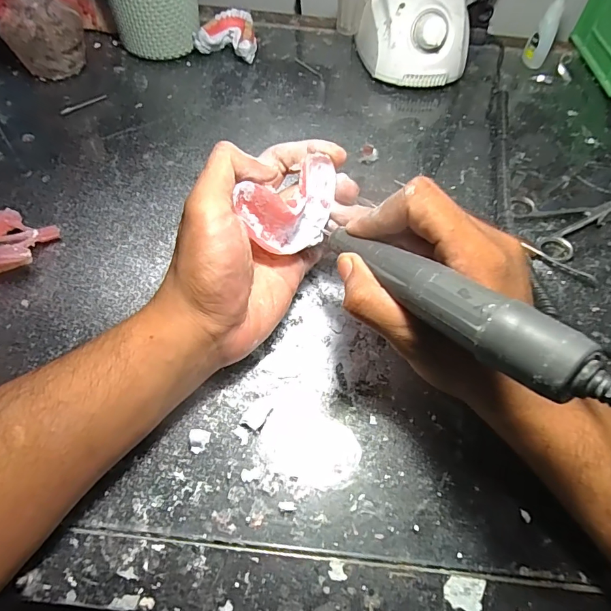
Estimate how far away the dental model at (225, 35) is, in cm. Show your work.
Edge pixels: (193, 38), (256, 38)
True size ≈ 7.0 cm
Size in pixels = 256 - 193 = 63 px
Focal length ≈ 430 px
Depth = focal length · true size / size in pixels = 430 · 7.0 / 63 = 47.8 cm
